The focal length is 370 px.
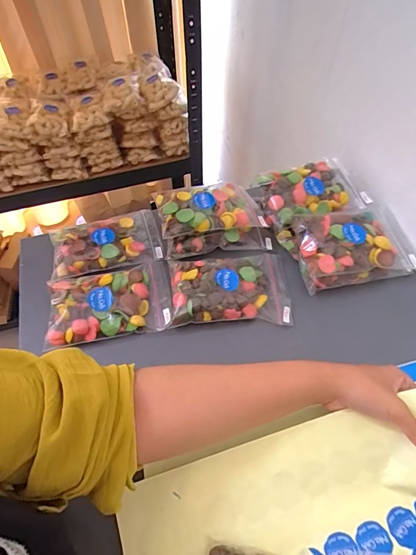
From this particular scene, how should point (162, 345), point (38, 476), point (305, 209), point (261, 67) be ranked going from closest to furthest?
point (38, 476), point (162, 345), point (305, 209), point (261, 67)

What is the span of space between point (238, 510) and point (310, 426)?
3.83 inches

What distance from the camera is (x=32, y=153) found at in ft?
2.691

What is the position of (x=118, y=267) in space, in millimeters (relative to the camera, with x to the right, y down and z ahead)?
(-118, -13, 478)

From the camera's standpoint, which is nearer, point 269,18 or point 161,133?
point 269,18

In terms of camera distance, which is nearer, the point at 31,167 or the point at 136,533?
the point at 136,533

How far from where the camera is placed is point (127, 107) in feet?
2.659

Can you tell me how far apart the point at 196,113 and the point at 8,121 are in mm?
414

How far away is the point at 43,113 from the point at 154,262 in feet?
1.801

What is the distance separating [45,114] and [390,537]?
909 millimetres

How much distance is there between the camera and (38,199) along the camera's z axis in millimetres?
921

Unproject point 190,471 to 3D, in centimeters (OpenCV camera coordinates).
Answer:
(-1.6, 17.3, 33.4)

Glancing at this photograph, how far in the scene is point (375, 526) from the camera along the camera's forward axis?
333 millimetres

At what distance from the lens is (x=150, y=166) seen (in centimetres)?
94.9

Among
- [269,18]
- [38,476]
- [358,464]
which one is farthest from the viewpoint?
[269,18]

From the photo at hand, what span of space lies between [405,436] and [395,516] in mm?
68

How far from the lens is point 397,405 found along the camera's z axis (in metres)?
0.332

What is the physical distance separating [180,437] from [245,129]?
3.074ft

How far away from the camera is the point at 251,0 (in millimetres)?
793

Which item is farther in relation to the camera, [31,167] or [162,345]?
[31,167]

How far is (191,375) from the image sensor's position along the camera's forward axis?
310 mm

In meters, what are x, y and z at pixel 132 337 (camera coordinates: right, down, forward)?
(-0.090, 0.070, 0.433)

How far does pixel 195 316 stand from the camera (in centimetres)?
43.1
